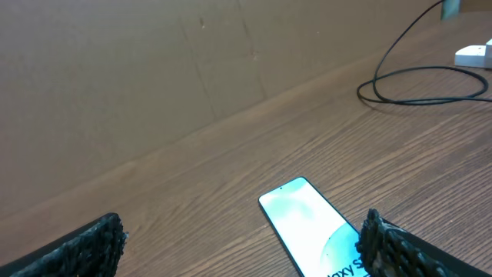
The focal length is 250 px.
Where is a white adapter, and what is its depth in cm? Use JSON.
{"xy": [473, 56], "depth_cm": 48.5}
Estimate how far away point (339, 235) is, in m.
0.265
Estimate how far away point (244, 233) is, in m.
0.315
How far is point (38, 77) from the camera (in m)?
0.485
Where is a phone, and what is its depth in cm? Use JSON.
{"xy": [318, 235], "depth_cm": 27.3}
